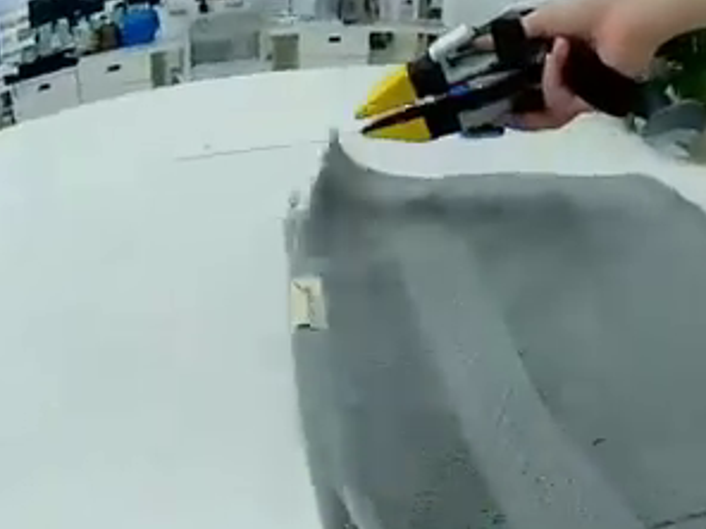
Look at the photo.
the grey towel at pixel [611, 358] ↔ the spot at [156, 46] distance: 120 inches
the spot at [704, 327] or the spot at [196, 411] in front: the spot at [196, 411]
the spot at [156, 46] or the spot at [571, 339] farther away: the spot at [156, 46]
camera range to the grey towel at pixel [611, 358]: 9 inches
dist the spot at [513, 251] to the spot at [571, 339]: 4 inches
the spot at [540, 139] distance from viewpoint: 23 inches
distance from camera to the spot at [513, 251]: 12 inches
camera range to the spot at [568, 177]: 17 inches
